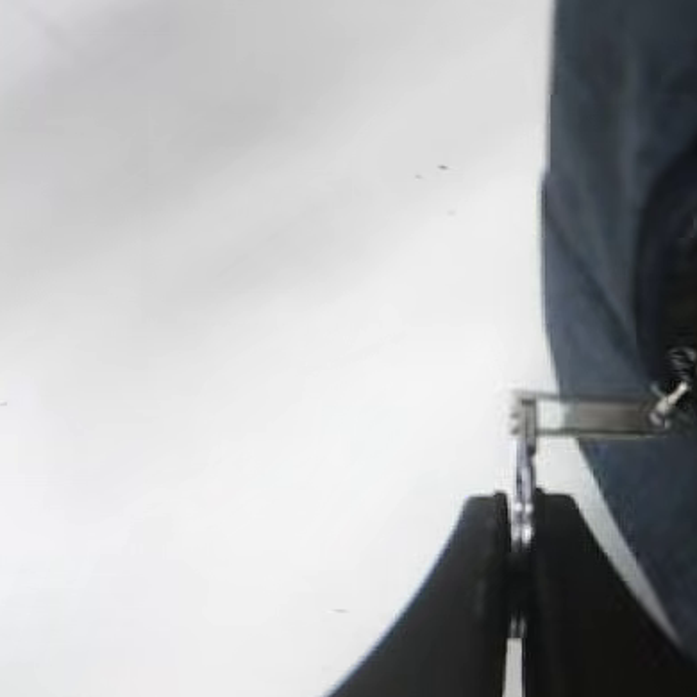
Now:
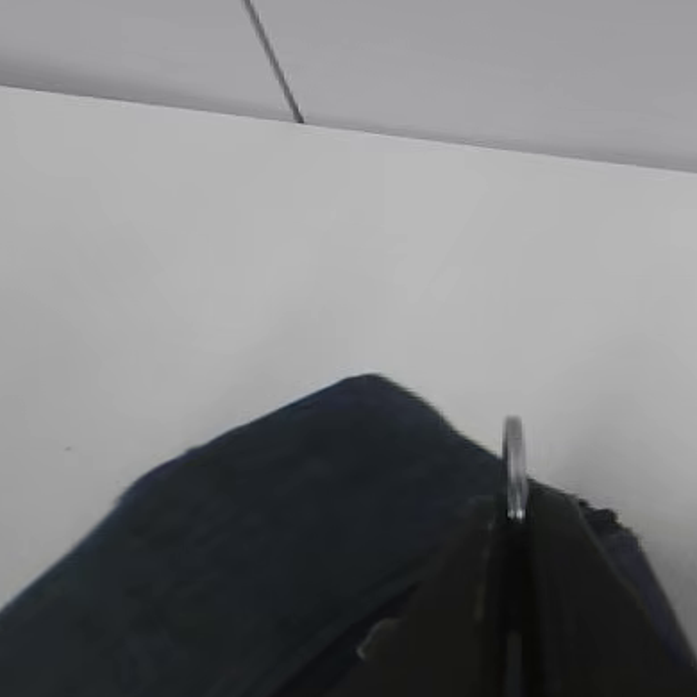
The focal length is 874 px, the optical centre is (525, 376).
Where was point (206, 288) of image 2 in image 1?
out of view
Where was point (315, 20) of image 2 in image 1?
out of view
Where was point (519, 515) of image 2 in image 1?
on the gripper
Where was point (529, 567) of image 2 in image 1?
on the gripper
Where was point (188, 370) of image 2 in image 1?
out of view
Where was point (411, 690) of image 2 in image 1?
on the gripper
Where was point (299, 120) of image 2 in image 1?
out of view
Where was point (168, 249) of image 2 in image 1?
out of view
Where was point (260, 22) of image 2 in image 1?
out of view
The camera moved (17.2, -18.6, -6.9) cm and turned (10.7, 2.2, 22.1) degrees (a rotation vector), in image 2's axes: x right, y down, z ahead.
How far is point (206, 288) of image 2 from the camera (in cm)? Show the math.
In image 1: out of view, so can't triangulate
Estimated depth ≈ 48.7 cm
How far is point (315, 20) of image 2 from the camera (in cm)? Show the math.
In image 1: out of view, so can't triangulate
Estimated depth ≈ 48.0 cm
